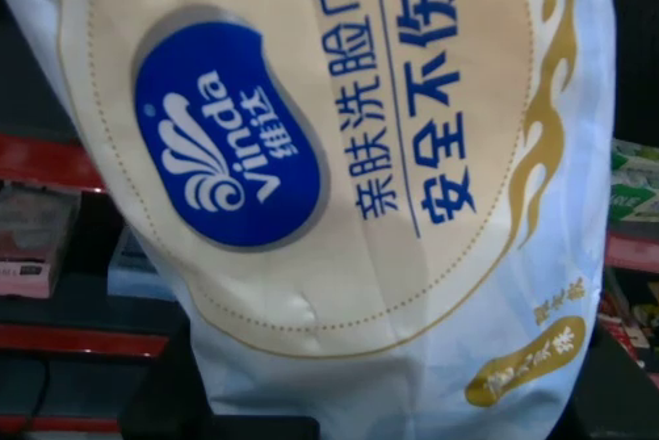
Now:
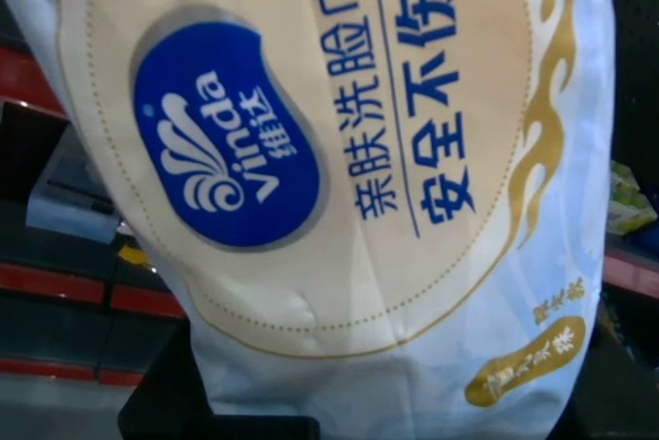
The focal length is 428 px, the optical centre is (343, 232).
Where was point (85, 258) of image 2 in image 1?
[160, 317]
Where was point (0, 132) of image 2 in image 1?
[80, 217]
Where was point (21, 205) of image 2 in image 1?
[102, 277]
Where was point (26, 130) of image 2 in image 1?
[100, 213]
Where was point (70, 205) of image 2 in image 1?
[142, 271]
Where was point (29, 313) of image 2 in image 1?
[118, 375]
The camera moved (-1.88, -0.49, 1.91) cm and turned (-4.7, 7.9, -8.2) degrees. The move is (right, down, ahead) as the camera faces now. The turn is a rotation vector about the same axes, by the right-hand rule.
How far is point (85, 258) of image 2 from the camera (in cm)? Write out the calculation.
Same point in image 1: (160, 317)
Lens distortion: small
Without the rotation = (160, 317) rotated by (4.7, -7.9, 8.2) degrees = (79, 253)
Shift in x = 79 - 85 = -6 px, too small to triangulate
Estimated depth ≈ 64.6 cm
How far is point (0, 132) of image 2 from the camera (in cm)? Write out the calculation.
Same point in image 1: (80, 217)
Lens distortion: small
Without the rotation = (80, 217) rotated by (4.7, -7.9, 8.2) degrees = (-4, 132)
Shift in x = -4 - 0 = -4 px, too small to triangulate
Estimated depth ≈ 65.7 cm
